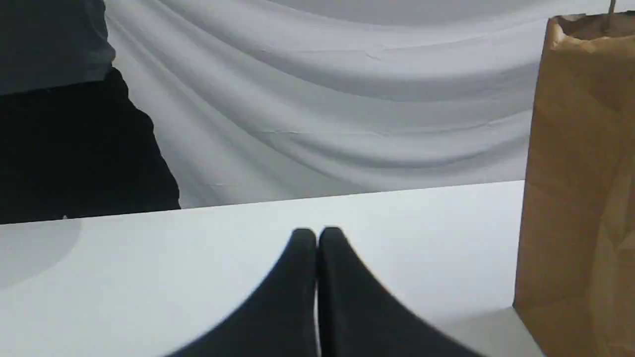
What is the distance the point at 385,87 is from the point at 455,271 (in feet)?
2.827

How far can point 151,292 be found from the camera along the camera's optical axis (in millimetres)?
509

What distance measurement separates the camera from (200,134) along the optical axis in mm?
1365

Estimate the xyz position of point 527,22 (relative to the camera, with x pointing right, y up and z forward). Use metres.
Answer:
(0.588, 0.358, 1.233)

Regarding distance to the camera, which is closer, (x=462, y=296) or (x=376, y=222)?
(x=462, y=296)

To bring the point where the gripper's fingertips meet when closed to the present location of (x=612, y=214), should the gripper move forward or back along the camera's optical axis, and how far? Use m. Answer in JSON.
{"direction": "forward", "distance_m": 0.188}

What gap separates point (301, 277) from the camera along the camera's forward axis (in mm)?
88

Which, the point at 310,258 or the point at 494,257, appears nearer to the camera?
the point at 310,258

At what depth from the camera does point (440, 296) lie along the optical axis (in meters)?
0.463

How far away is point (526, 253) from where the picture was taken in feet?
1.318

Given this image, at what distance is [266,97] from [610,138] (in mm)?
1072

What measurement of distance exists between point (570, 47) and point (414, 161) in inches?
43.20

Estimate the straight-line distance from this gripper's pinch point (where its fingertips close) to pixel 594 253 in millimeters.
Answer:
295

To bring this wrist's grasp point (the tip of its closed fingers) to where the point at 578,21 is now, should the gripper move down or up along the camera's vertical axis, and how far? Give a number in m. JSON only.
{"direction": "up", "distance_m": 0.137}

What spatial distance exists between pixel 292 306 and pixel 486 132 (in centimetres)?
141.5

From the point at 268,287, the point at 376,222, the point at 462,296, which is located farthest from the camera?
the point at 376,222

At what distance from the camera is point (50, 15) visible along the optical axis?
0.633 m

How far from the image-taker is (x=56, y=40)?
650 millimetres

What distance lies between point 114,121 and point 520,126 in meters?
1.157

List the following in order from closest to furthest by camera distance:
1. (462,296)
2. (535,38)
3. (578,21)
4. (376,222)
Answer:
(578,21) → (462,296) → (376,222) → (535,38)

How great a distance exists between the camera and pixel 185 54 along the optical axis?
1.277 metres

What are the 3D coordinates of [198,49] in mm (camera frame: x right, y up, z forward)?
(-321, 293, 1269)

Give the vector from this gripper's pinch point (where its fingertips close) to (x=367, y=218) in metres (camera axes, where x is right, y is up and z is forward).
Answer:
(0.078, -0.065, 0.518)

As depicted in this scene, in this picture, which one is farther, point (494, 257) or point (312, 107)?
point (312, 107)

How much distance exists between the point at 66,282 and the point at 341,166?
95.1 cm

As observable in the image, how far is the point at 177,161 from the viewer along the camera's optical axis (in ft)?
4.551

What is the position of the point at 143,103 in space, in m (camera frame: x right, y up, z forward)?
(-0.505, 0.147, 1.340)
